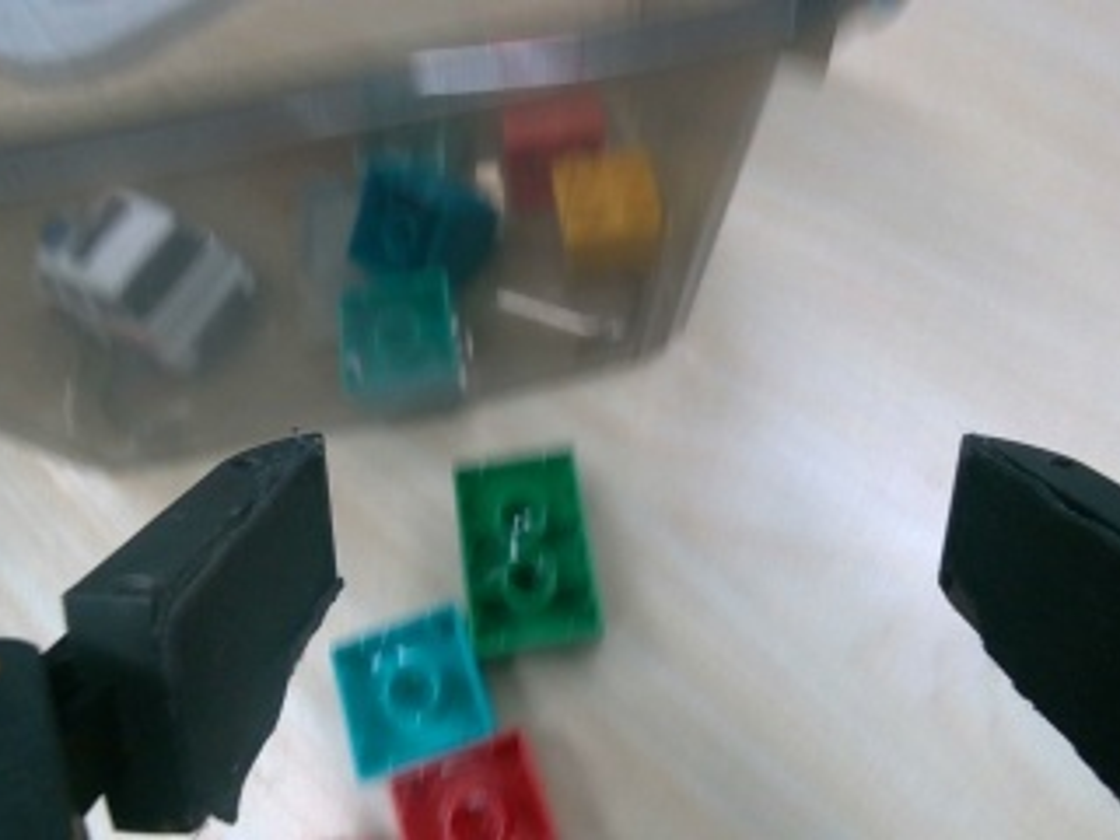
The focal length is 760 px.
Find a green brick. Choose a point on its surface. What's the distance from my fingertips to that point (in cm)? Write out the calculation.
Where the fingertips would meet: at (632, 463), depth ≈ 11.2 cm
Green brick: at (526, 544), depth ≈ 18.9 cm
Forward = object depth − fingertip depth = 18.9 − 11.2 = 7.7 cm
Right of the fingertips ≈ -2.0 cm
Down from the fingertips ≈ 2.5 cm
Total distance = √(forward² + right² + down²) = √(7.7² + (-2.0)² + 2.5²) = 8.3 cm
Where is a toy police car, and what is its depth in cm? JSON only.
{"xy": [145, 274], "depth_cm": 13.6}
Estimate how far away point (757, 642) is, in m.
0.198
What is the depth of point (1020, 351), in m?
0.233
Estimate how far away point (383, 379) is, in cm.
20.0
